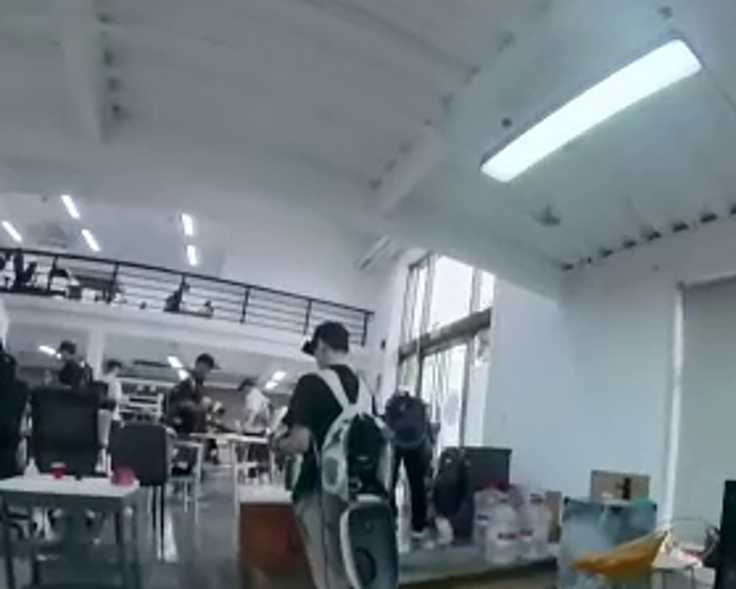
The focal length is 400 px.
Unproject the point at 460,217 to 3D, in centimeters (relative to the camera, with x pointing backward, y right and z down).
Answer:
(-349.8, 75.3, -67.4)

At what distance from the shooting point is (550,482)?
11.030 feet

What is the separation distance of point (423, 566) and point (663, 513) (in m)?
1.99

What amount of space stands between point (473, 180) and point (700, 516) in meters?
3.07

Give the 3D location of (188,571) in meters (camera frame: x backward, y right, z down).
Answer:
(-2.266, -1.310, 1.638)

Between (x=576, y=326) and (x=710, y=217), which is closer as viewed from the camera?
(x=710, y=217)

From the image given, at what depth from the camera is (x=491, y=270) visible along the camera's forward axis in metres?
3.59

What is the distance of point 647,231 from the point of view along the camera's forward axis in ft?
9.24

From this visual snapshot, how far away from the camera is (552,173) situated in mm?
2612

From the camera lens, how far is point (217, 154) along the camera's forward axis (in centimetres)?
300.0

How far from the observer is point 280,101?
8.506ft

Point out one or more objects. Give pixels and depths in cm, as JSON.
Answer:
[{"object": "backpack", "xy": [338, 482], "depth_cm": 164.5}]

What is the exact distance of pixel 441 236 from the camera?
3.45m

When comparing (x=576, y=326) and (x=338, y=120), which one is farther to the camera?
(x=576, y=326)

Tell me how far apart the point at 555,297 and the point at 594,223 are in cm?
107.1

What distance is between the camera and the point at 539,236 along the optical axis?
11.240ft

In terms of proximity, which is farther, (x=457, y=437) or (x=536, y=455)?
(x=457, y=437)

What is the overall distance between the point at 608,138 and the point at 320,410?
2.21 metres
